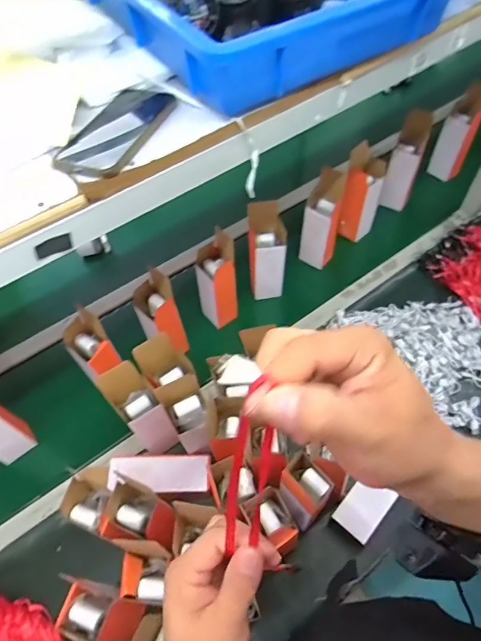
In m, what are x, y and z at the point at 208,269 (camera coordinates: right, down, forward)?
(-0.065, -0.105, 0.866)

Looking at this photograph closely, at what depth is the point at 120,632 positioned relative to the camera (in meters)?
0.536

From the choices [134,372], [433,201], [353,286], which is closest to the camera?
[134,372]

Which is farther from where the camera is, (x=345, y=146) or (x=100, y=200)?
(x=345, y=146)

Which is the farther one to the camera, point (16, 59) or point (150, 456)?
point (150, 456)

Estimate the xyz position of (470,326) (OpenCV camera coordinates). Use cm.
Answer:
(50.4, 1.4, 92.4)

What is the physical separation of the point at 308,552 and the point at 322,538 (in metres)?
0.034

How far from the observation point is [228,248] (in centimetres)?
82.7

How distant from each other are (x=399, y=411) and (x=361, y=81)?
49.7cm

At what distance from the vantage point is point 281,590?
0.692m

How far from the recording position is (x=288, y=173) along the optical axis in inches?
72.91

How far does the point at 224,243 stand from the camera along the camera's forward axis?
2.709 feet

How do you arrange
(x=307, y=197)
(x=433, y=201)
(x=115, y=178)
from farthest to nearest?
(x=433, y=201)
(x=307, y=197)
(x=115, y=178)

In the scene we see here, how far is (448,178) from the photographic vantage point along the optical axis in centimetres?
122.5

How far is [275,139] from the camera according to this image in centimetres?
53.1

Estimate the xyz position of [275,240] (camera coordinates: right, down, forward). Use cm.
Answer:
(7.5, -17.3, 90.8)

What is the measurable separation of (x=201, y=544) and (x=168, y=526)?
0.971 feet

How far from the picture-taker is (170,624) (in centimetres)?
29.9

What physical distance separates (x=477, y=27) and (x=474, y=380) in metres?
0.627

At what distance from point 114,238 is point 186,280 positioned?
0.250 metres

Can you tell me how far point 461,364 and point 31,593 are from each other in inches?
35.71

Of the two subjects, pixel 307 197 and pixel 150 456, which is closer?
pixel 150 456

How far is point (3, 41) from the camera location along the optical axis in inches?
18.82
